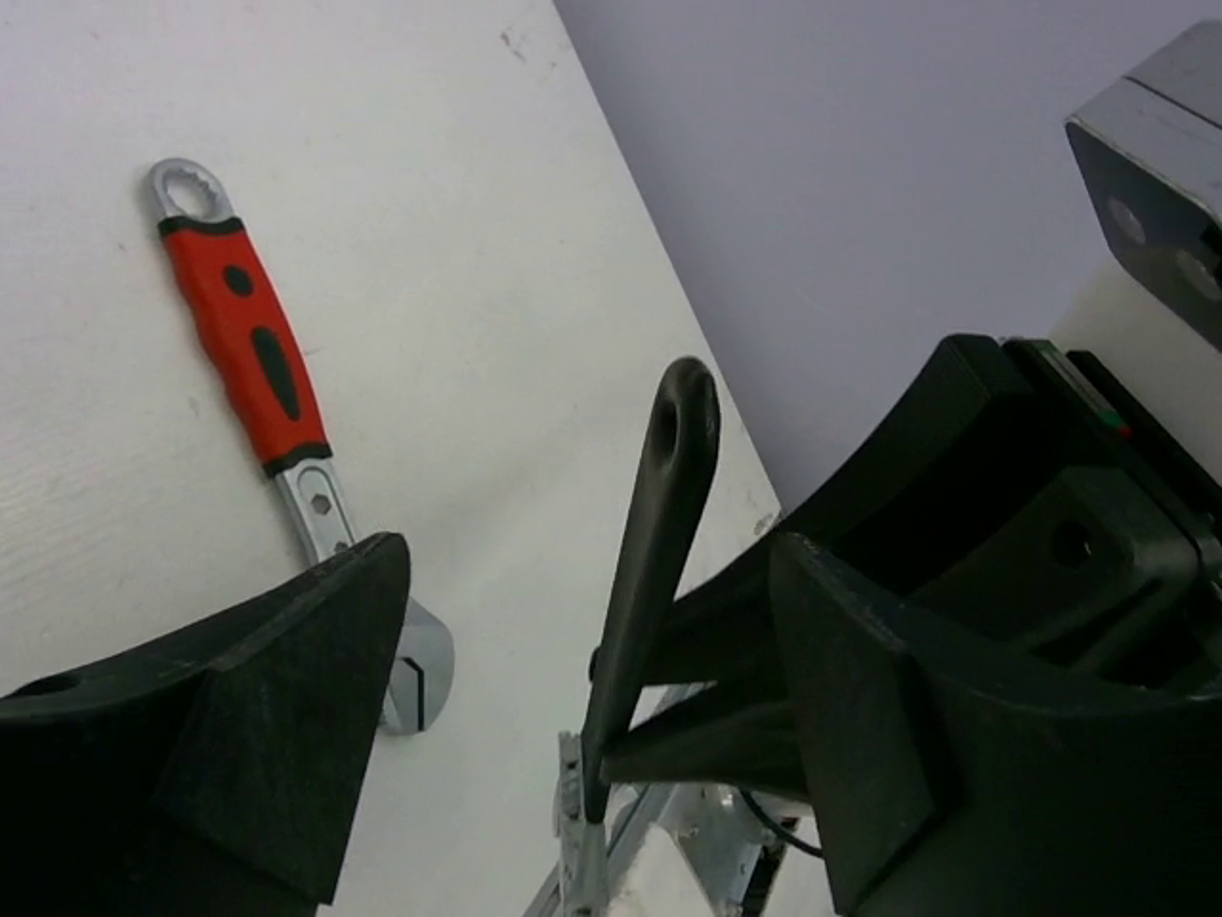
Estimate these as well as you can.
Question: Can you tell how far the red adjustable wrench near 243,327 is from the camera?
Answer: About 0.292 m.

